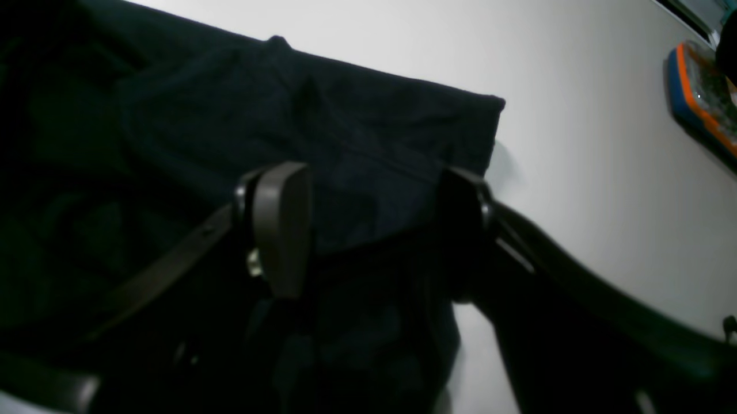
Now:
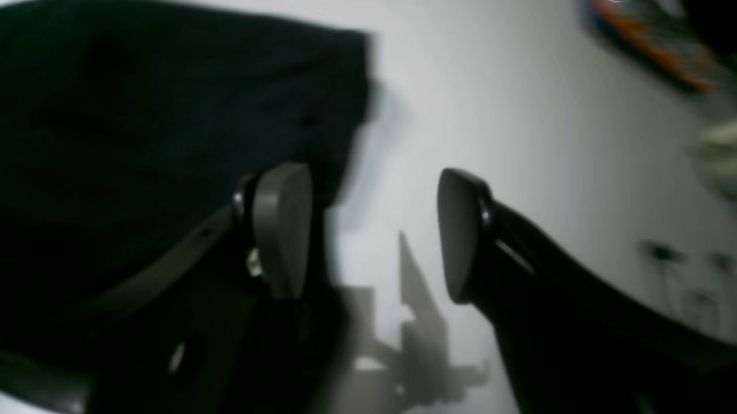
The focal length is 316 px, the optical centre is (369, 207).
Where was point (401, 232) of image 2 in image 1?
hidden
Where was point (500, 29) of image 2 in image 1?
[593, 111]
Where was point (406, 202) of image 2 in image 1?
hidden
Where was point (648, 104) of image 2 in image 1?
[735, 192]
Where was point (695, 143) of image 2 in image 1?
out of view
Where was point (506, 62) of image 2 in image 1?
[600, 138]
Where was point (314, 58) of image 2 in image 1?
[454, 115]
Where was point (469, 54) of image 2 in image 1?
[568, 128]
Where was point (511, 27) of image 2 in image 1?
[602, 110]
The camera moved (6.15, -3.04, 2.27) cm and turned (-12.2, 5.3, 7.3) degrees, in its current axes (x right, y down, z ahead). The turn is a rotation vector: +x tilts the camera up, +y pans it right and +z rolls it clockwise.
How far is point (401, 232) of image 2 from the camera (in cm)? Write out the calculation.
Same point in image 1: hidden, so can't triangulate
Depth by eye ≈ 22.5 cm
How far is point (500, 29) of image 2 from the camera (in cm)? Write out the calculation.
Same point in image 1: (593, 111)
Lens distortion: small
With the camera's turn undone = (593, 111) rotated by (12.2, -5.3, -7.3) degrees = (553, 12)
Parallax in x = 553 − 500 = 53 px
Pixels from centre = 553 − 369 = 184 px
Depth = (focal length × move right − pixels from centre × move ahead) / parallax = (316 × 6.15 − 184 × 2.27) / 53 = (1943.4 − 417.68) / 53 = 1525.72 / 53 = 28.8 cm
